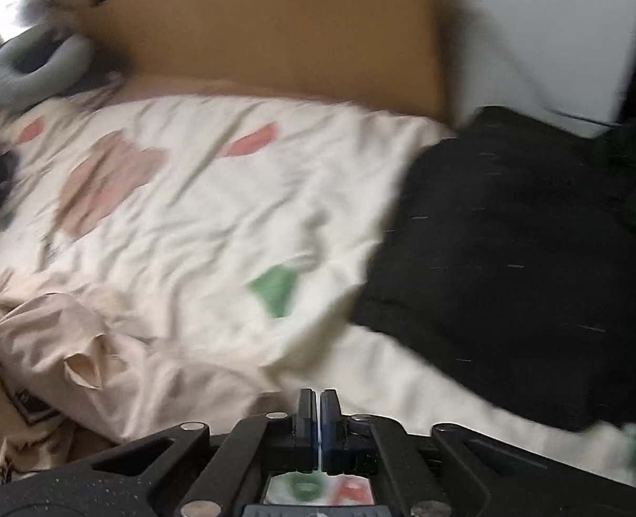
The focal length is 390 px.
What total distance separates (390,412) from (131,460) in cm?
24.6

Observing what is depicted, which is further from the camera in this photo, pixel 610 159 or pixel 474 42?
pixel 474 42

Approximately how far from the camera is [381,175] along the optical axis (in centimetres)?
40.7

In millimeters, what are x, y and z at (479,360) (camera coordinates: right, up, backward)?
(121, -74, -268)

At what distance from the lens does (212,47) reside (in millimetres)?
618

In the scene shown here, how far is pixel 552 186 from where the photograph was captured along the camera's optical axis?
0.33m

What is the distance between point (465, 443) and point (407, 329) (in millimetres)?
228

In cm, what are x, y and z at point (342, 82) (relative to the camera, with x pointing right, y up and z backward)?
(3.4, 24.9, -51.4)

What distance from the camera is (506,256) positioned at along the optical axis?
299 millimetres

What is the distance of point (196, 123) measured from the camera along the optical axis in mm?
564

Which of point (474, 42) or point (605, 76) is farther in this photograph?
point (474, 42)

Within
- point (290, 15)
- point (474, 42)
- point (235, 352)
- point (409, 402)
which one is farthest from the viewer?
point (290, 15)

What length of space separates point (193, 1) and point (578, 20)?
1.903 ft

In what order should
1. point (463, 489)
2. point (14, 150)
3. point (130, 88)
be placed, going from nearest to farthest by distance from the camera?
1. point (463, 489)
2. point (14, 150)
3. point (130, 88)

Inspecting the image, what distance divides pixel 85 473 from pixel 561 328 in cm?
31.1

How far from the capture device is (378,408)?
286 millimetres

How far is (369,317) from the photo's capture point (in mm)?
326

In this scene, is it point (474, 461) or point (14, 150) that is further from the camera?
point (14, 150)

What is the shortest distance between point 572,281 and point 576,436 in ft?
0.41

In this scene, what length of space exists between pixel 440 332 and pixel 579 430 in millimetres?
142

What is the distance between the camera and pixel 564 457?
22.7 cm

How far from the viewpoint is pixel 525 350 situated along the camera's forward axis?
26.0 cm

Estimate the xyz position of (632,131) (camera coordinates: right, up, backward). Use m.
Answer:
(0.334, 0.149, -0.303)
